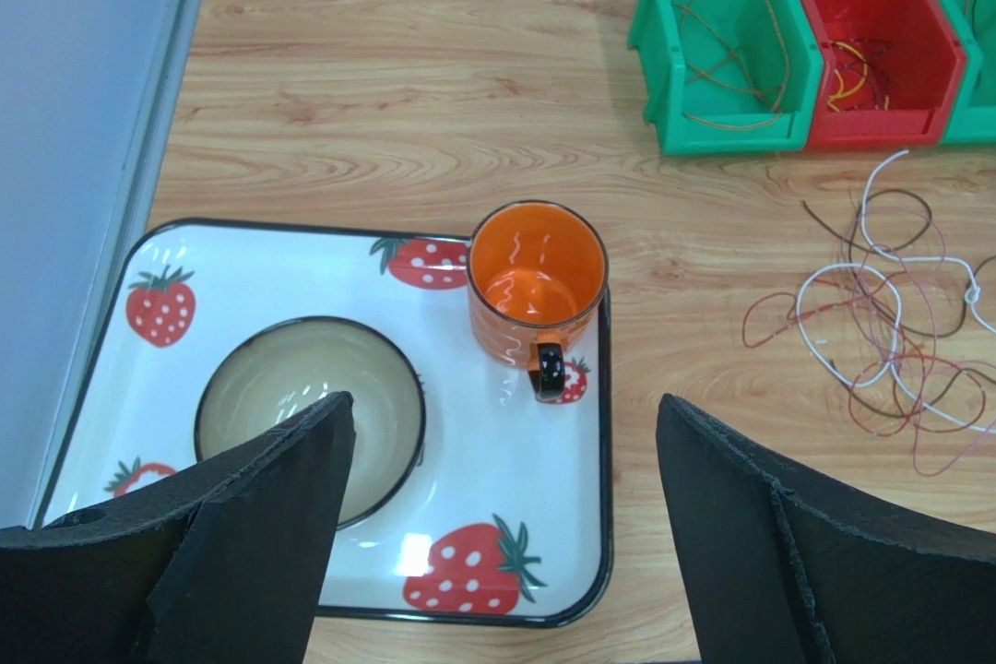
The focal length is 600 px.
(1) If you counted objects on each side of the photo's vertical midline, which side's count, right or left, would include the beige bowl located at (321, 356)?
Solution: left
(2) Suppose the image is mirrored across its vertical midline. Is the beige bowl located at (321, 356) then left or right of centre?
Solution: right
